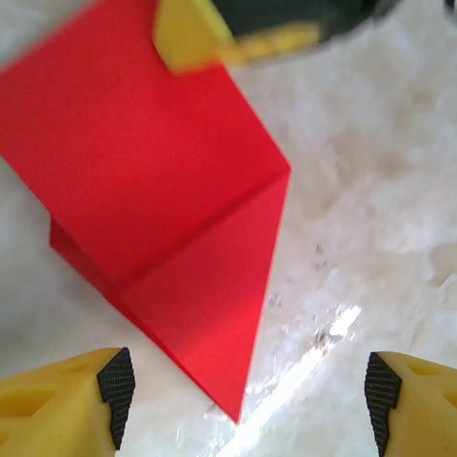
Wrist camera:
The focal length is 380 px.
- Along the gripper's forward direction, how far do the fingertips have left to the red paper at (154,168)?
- 88 mm
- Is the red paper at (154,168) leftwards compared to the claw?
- yep
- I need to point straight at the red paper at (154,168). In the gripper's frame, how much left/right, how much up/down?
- left 41 mm and up 25 mm
